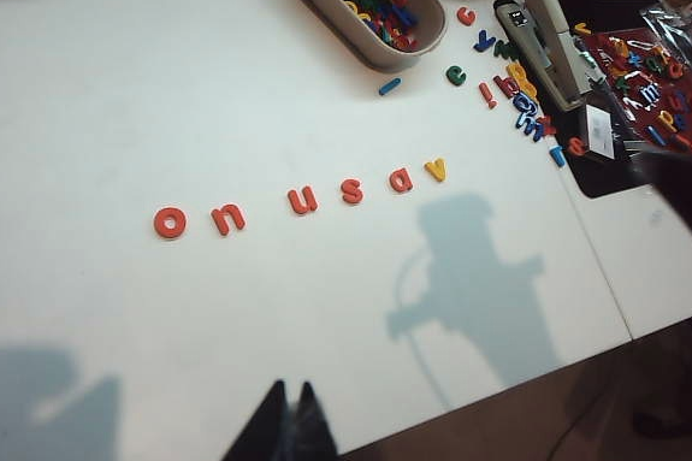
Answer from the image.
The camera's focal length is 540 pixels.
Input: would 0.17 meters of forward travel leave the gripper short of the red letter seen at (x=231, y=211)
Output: yep
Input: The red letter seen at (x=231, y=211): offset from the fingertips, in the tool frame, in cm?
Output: 9.1 to the left, 16.7 down, 33.0 forward
